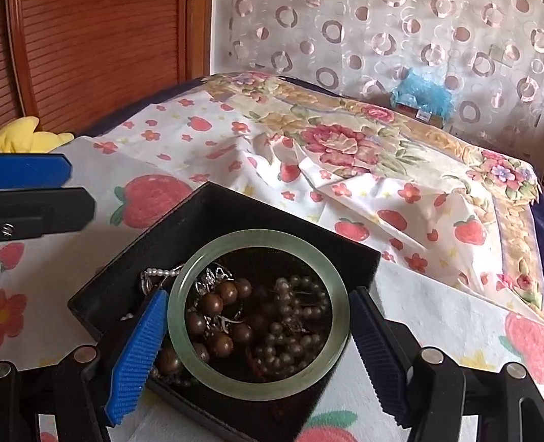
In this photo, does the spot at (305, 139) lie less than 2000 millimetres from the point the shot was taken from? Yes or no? yes
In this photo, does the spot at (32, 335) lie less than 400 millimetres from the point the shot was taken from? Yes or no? yes
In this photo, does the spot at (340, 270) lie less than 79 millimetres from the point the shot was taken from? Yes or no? no
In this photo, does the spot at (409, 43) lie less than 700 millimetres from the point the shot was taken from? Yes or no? no
